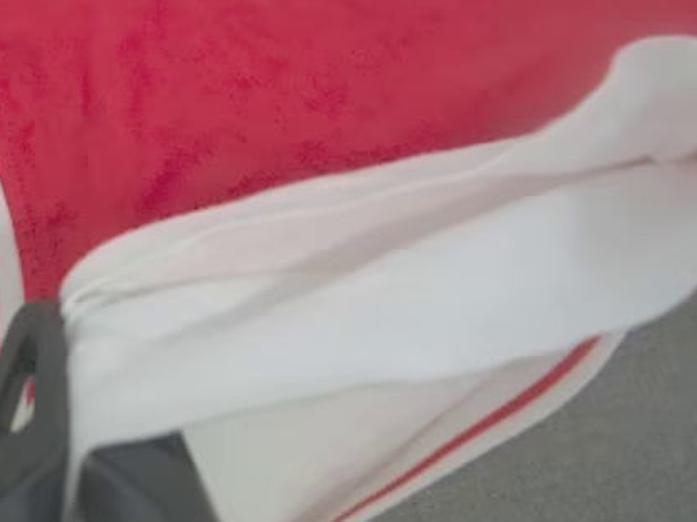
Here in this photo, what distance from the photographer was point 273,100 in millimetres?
243

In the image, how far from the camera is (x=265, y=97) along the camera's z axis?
242 millimetres

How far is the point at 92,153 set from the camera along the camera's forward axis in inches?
8.54

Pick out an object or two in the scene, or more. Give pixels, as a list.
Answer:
- white sleeve (405, 276)

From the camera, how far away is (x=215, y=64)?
0.24m

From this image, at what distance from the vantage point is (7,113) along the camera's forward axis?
0.21 m

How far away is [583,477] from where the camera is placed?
0.858 ft

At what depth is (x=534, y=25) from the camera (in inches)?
11.22

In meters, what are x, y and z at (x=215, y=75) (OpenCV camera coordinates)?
(-0.037, -0.054, 0.237)

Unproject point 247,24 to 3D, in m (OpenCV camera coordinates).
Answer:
(-0.029, -0.071, 0.245)

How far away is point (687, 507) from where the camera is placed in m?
0.28
